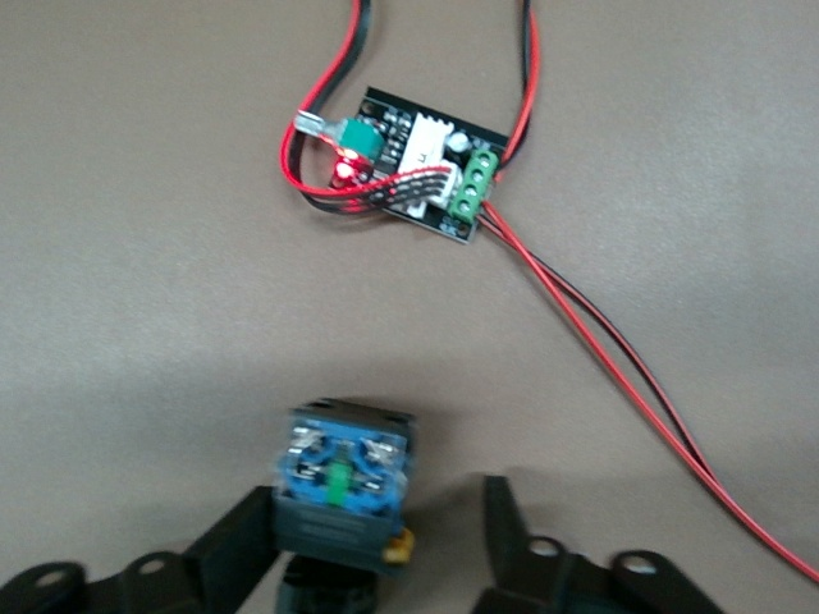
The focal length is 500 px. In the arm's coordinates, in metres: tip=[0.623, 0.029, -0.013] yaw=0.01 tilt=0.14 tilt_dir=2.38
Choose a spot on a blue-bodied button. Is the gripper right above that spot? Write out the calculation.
Blue-bodied button: pixel (339, 481)
Going straight down, the gripper lands at: (382, 499)
Offset right in the image ≈ -0.005 m
Offset up in the image ≈ 0.018 m
Image right, in the arm's axes = (cos(yaw), sin(yaw)) = (cos(0.01), sin(0.01)) = (1.000, 0.010)
Image up, in the arm's axes = (-sin(yaw), cos(yaw)) = (-0.010, 1.000)
Move = offset right × image right + offset up × image up = -0.005 × (1.000, 0.010) + 0.018 × (-0.010, 1.000) = (-0.005, 0.018) m
Goal = tip + move = (0.623, 0.029) + (-0.005, 0.018) = (0.618, 0.047) m
Distance to move = √((-0.005)² + 0.018²) = 0.019 m
Lined up (within 0.02 m)? 0.019 < 0.02, so yes
